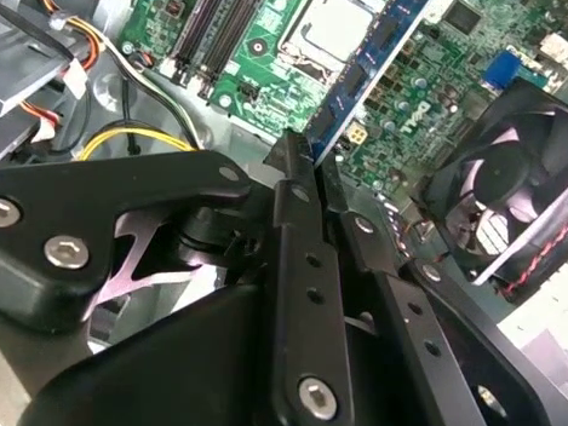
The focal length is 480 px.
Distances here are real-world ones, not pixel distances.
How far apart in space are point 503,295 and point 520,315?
13 millimetres

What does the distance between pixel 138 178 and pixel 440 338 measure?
6.5 centimetres

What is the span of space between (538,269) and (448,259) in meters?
0.07

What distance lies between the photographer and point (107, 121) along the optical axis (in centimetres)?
34.1

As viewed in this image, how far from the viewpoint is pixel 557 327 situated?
0.47 meters

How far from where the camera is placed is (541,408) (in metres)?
0.09

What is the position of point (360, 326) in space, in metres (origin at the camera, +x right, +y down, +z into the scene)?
(0.015, 0.022, 0.094)

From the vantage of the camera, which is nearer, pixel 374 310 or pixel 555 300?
pixel 374 310

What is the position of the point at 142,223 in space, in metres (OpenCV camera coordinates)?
(-0.028, 0.002, 0.093)

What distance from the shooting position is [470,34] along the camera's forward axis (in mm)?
314

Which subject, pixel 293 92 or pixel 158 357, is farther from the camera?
pixel 293 92

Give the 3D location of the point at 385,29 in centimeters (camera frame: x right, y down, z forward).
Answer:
(3.5, -6.2, 16.2)

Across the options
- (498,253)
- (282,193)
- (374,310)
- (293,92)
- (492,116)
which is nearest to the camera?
(374,310)

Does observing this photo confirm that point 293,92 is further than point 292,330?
Yes

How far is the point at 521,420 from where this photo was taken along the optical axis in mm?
91

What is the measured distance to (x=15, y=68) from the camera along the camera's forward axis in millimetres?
217

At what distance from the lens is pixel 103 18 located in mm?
301

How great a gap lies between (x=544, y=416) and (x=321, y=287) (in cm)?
4.5

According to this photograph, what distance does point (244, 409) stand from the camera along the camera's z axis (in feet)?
0.22

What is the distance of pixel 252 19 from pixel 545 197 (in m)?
0.20

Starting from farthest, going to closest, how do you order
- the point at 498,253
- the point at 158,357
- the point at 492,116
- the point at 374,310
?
1. the point at 492,116
2. the point at 498,253
3. the point at 374,310
4. the point at 158,357

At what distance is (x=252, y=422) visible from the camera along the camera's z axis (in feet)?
0.21

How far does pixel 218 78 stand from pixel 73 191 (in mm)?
252
